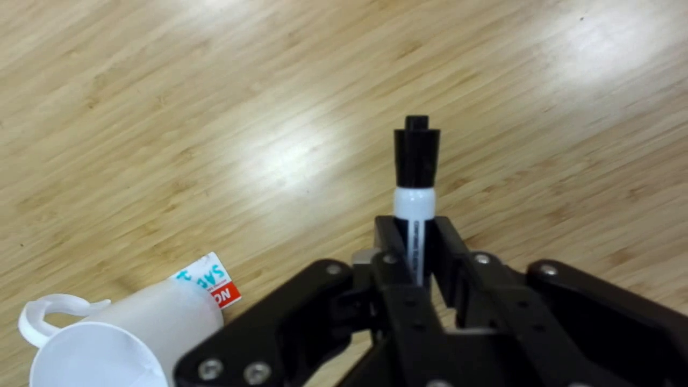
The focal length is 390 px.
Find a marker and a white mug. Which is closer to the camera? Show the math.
Marker: at (416, 138), depth ~ 15.1 cm
White mug: at (118, 350), depth ~ 21.7 cm
Compare the depths: 15.1 < 21.7
Closer to the camera: marker
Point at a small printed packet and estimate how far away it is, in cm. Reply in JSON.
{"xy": [206, 273], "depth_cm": 26.4}
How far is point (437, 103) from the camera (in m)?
0.241
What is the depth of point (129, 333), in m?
0.186
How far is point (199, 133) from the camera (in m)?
0.254
